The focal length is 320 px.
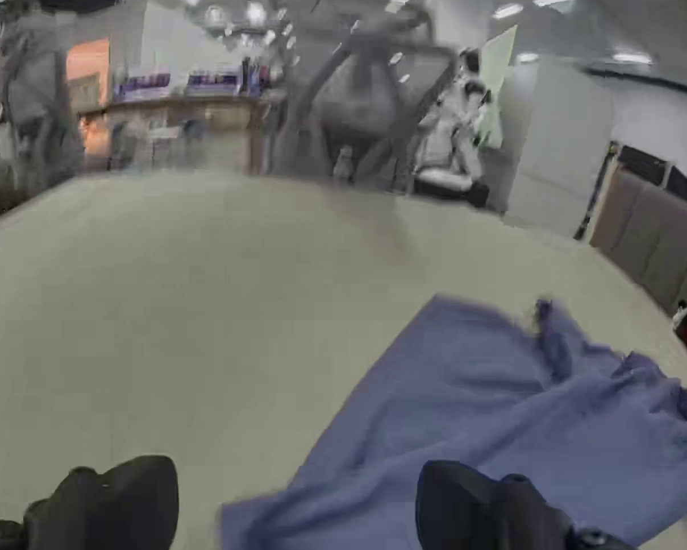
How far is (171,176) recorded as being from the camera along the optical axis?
89.2 centimetres

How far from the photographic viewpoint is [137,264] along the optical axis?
416 mm

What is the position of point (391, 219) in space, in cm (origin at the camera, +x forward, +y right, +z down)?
(77.3, 11.7, -13.5)

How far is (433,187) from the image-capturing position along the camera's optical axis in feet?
9.31

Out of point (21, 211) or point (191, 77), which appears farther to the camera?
point (191, 77)

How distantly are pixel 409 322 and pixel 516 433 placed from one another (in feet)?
0.61

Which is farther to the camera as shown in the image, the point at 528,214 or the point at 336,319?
the point at 528,214

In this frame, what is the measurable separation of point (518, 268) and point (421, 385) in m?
0.51

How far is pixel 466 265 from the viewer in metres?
0.61

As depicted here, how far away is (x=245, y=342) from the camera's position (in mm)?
318

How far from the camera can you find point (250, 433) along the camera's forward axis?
22.7 centimetres

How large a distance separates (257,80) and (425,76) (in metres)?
1.19

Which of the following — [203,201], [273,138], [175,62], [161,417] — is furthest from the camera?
[175,62]

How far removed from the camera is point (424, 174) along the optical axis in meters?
2.88

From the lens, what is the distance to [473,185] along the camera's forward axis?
2.80 metres

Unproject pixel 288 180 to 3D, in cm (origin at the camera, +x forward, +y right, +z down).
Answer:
(97.3, -16.3, -29.7)

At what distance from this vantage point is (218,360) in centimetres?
28.7

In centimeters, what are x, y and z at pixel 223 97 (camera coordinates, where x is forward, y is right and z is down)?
(146.3, -58.5, -94.8)

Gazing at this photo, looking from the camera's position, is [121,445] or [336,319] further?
[336,319]

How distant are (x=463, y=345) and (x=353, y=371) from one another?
0.487ft

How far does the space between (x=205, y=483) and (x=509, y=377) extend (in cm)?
33.4

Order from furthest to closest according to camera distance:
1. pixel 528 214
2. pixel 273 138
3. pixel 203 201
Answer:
pixel 528 214 > pixel 273 138 > pixel 203 201

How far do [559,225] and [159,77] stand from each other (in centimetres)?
372.9
